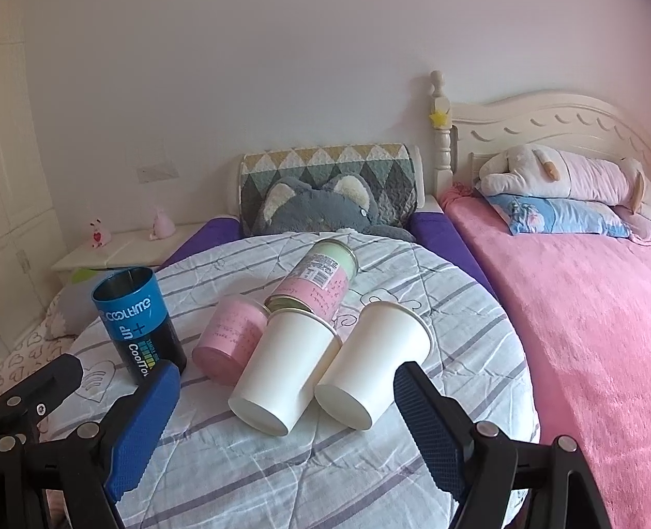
Q: In this image, is the surface at [488, 357] over 170 millimetres away from the camera?
A: yep
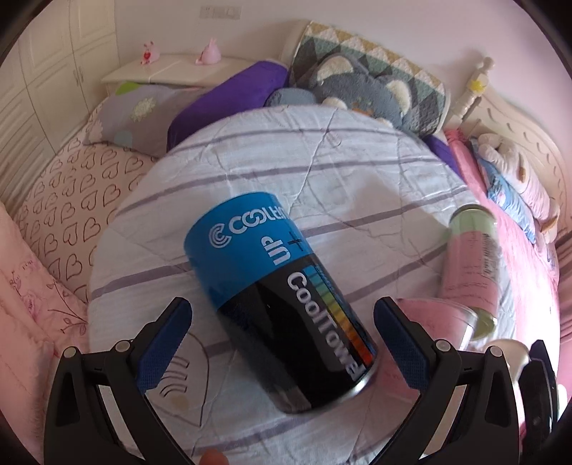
Q: In this image, is the surface at [105, 195] over 360 millimetres away from the camera?
A: yep
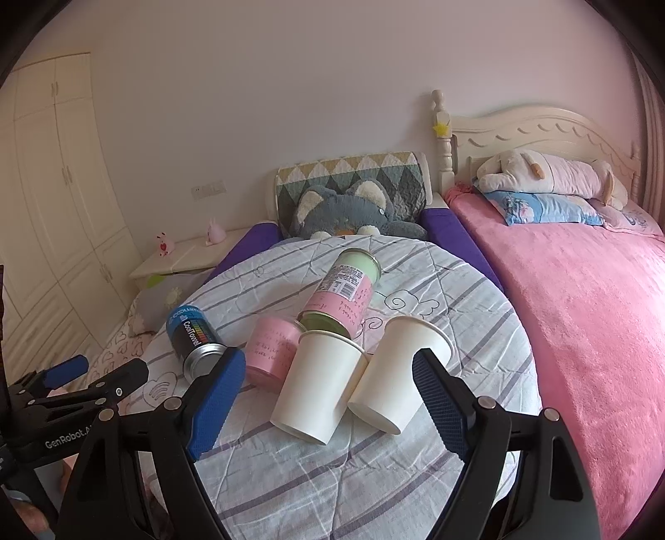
Q: In this image, is the surface at [462, 184] over 2300 millimetres away from the camera?
A: nope
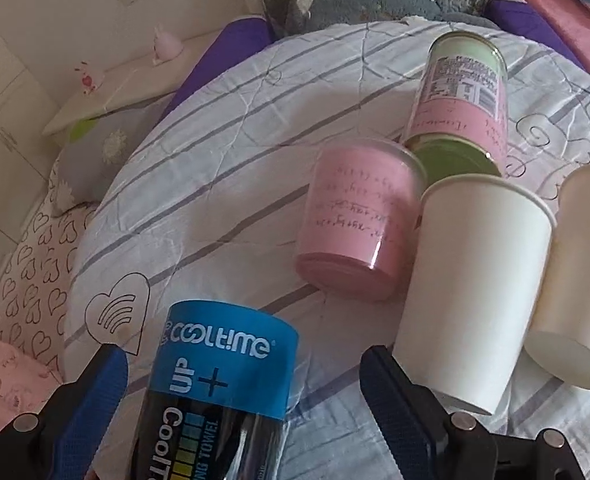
Q: In this image, is the surface at [379, 442] over 85 millimetres away from the camera?
A: yep
